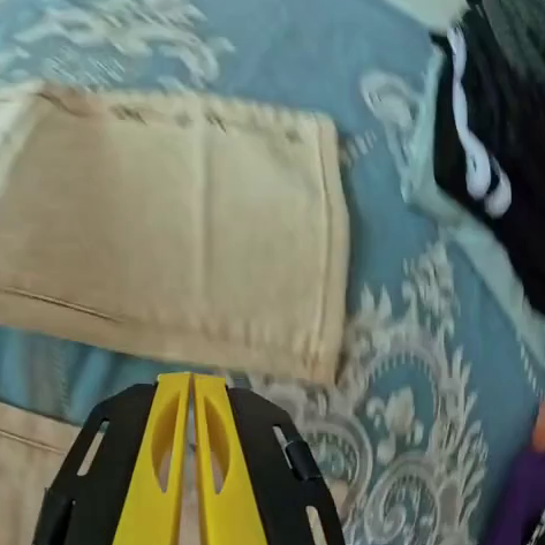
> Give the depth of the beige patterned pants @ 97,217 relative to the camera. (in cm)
~28.3 cm
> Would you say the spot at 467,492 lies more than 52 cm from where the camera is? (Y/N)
N
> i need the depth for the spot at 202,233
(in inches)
~12.0 in
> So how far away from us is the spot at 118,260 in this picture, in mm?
~275 mm
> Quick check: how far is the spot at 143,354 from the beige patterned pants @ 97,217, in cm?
~14.0 cm
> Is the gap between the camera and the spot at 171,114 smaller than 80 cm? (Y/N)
Y
